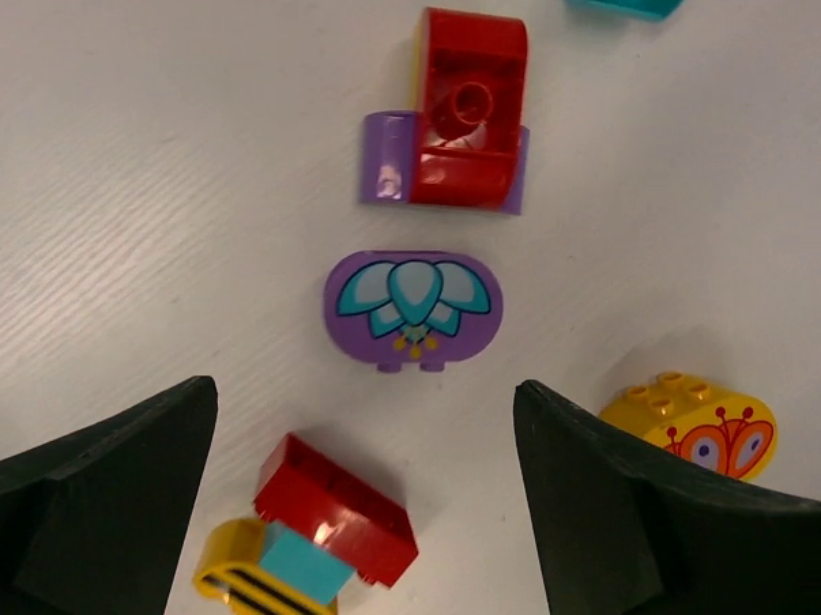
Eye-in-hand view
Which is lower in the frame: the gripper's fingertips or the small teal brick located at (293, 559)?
the small teal brick located at (293, 559)

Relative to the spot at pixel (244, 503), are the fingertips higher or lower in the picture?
higher

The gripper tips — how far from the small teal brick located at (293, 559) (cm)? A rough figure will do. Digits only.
9

